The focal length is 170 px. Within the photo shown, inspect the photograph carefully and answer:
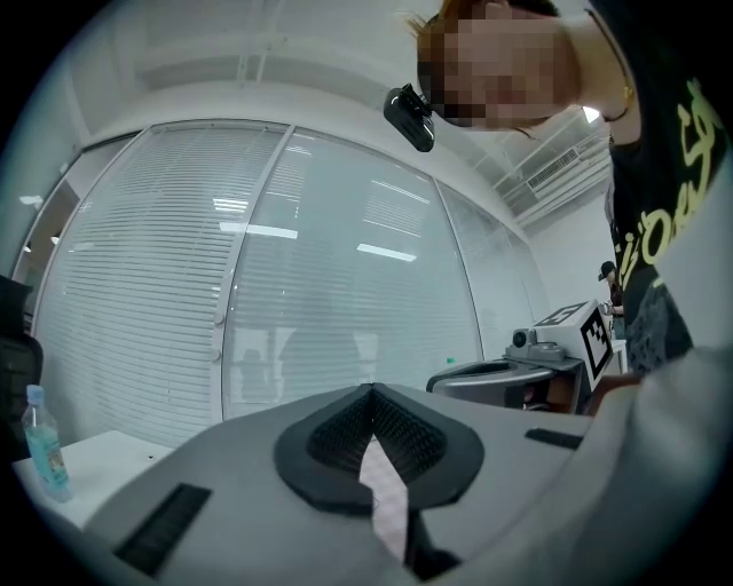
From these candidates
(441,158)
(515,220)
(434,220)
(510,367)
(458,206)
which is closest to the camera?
(510,367)

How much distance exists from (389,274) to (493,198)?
2.285 metres

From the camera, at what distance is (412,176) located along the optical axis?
1059 mm

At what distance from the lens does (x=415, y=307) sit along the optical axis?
706 millimetres

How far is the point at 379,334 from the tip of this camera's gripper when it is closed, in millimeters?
500

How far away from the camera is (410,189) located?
38.59 inches

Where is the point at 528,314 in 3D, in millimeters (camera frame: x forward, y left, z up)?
(1281, -1480, -168)

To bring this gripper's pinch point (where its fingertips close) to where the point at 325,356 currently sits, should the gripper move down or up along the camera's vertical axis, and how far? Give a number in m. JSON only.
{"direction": "down", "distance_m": 0.132}

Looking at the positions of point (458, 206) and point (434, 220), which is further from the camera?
point (458, 206)

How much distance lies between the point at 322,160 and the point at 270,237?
1.811 ft

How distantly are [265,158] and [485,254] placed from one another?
1486mm

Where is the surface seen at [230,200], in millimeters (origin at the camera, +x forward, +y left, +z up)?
(488, 515, 353)

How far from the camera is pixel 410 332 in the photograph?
661mm

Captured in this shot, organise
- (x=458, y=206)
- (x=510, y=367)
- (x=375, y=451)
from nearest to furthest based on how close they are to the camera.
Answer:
(x=510, y=367)
(x=375, y=451)
(x=458, y=206)

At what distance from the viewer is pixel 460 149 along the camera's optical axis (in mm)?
1771

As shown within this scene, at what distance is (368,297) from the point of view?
62.7 centimetres

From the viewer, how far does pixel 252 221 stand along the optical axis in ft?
1.669

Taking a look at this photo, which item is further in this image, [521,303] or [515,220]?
[515,220]

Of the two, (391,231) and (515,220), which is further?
(515,220)

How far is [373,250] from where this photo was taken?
0.702 metres

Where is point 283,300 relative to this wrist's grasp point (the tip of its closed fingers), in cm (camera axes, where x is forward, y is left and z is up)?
(38.5, 27.3, 4.0)

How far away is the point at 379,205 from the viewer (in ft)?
2.628

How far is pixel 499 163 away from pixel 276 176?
2861mm

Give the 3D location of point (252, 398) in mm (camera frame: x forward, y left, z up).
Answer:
(376, 320, -280)

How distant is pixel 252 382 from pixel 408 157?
1.653 meters

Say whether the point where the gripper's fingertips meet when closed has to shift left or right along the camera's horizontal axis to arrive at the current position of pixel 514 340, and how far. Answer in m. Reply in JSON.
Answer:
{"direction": "right", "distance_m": 0.155}

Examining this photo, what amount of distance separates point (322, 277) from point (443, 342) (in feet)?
1.891
